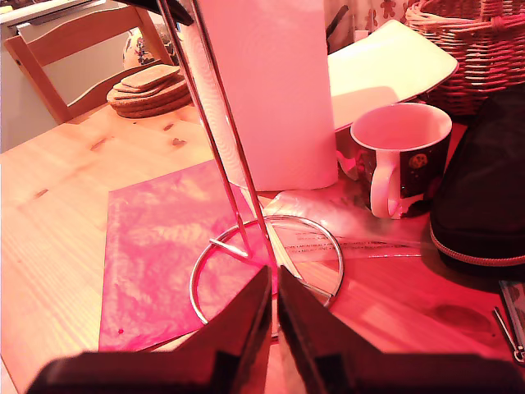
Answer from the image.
To stop the paper towel roll from being pushed sideways into the mug, which side of the paper towel roll should a stopper go on, right or left, as the camera sees it?
Options: right | left
right
Panning a tight window horizontally from the mug toward the paper towel roll: is that a pan to the right or left?
Options: right | left
left
